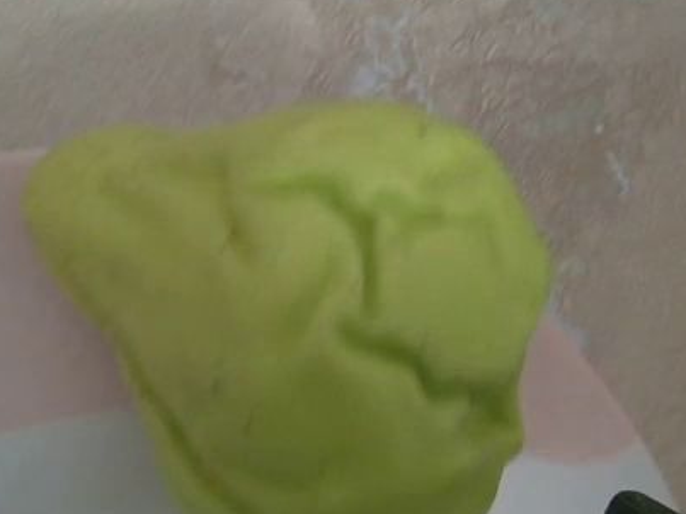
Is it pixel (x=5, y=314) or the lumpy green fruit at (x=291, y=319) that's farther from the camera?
pixel (x=5, y=314)

